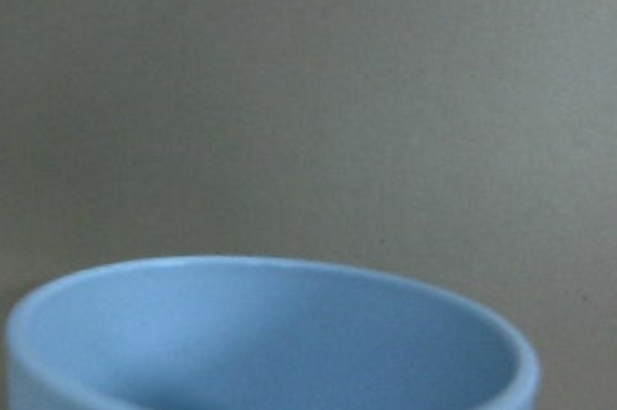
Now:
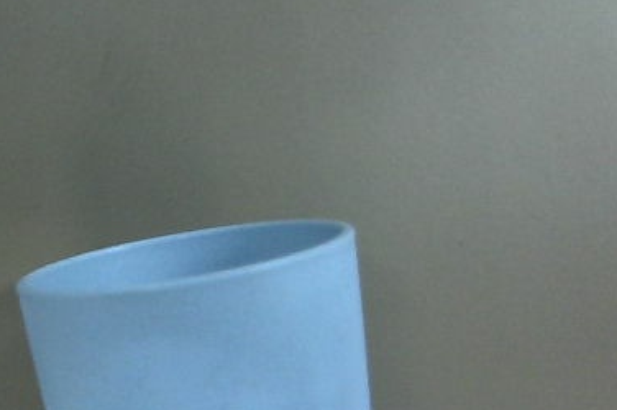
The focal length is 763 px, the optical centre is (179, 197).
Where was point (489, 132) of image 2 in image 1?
out of view
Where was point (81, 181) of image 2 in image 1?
[126, 137]
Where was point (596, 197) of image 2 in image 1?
out of view
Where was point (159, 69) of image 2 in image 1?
[248, 13]
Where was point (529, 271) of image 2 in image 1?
out of view
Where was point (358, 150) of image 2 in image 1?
[478, 157]
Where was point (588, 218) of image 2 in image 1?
out of view
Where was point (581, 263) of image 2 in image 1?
out of view
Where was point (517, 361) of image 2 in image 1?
out of view
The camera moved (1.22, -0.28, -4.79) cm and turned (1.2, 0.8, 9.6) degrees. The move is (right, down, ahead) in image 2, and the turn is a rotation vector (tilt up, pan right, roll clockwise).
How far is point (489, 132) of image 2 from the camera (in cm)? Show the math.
Same point in image 1: out of view, so can't triangulate
Depth: about 23.7 cm
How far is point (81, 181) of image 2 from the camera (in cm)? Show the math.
Same point in image 1: (126, 137)
Lens distortion: small
With the camera's turn undone = (126, 137) rotated by (-1.2, -0.8, -9.6) degrees = (107, 163)
Disparity in x = 107 - 81 = 26 px
Pixels from centre = 107 - 179 = -72 px
Depth = (focal length * move right - pixels from centre * move ahead) / disparity = (763 * 1.22 - (-72) * (-4.79)) / 26 = (930.86 - 344.88) / 26 = 585.98 / 26 = 22.5 cm
